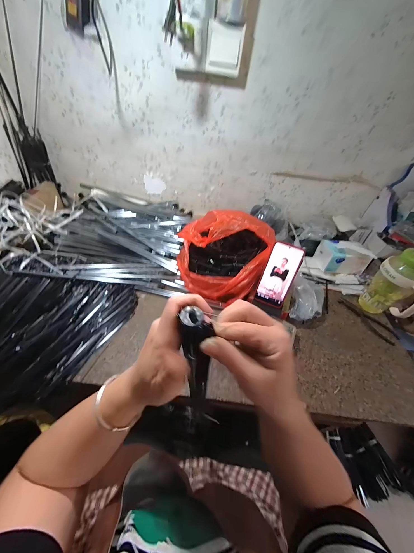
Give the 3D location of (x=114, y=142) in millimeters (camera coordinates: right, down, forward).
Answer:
(-315, -456, 716)

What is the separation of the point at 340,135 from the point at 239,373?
0.805m

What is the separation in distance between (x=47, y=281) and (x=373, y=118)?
1.027 m

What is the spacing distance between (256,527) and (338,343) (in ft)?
1.570

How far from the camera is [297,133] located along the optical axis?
64.9cm

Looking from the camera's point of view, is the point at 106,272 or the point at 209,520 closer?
the point at 209,520

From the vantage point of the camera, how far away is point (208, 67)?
526mm

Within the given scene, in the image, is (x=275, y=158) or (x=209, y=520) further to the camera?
(x=275, y=158)

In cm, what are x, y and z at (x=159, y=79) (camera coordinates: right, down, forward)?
(-13.1, -54.5, 58.3)

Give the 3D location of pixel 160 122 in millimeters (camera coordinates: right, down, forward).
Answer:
(-146, -483, 658)

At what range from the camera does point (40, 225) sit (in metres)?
0.655

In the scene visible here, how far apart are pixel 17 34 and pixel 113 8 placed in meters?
0.264

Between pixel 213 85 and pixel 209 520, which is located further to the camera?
pixel 213 85

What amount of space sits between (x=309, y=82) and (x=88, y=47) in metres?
0.586

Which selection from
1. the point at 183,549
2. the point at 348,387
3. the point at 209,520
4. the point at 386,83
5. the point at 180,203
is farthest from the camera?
the point at 180,203

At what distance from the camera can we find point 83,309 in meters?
0.543

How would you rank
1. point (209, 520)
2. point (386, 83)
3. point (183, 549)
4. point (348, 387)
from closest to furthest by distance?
1. point (183, 549)
2. point (209, 520)
3. point (348, 387)
4. point (386, 83)

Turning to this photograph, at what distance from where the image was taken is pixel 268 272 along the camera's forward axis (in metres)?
0.548

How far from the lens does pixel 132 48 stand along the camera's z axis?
539 mm

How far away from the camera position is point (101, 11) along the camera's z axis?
0.494 m

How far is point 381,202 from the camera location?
751 millimetres

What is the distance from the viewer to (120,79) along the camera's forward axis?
58.4 cm

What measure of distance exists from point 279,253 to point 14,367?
668 millimetres
